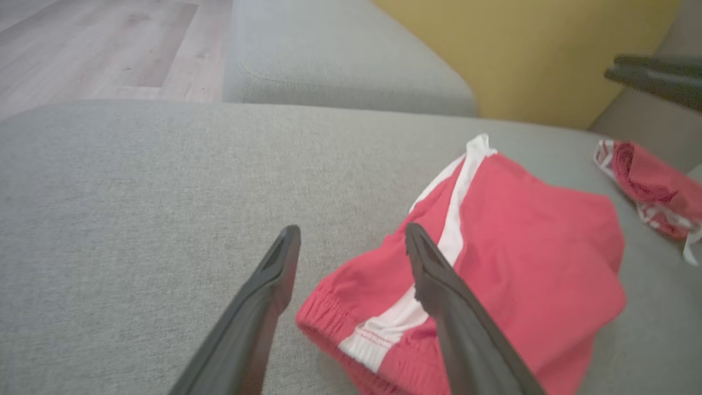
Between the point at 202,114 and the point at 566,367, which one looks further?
the point at 202,114

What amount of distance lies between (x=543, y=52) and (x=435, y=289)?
0.682m

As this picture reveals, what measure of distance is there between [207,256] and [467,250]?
175 millimetres

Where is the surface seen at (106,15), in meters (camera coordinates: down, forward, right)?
(-1.030, 1.332, -1.296)

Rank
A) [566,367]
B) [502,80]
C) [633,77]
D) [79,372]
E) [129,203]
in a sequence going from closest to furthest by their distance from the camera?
[79,372]
[566,367]
[129,203]
[633,77]
[502,80]

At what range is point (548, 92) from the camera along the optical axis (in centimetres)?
57.4

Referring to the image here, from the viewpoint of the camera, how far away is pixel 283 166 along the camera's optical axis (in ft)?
0.810

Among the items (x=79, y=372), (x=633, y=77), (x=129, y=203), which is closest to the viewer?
(x=79, y=372)

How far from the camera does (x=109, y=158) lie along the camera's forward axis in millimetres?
219

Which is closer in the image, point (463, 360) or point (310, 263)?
point (463, 360)

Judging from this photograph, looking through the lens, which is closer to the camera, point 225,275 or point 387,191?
point 225,275

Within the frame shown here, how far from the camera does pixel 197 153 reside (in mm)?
240

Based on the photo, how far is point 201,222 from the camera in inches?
7.51

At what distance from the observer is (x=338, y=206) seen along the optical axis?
0.735 ft

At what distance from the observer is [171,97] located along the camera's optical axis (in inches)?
37.06

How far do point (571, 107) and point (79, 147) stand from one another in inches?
34.49

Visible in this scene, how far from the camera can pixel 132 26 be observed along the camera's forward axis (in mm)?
1294

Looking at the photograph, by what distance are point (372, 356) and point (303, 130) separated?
9.70 inches

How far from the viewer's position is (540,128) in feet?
1.553

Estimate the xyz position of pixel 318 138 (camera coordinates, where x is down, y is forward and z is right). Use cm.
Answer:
(-7.7, 29.1, -3.5)

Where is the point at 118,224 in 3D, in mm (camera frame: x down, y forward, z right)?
(11, 178, -159)

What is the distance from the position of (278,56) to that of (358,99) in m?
0.168

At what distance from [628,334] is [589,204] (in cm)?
10.9
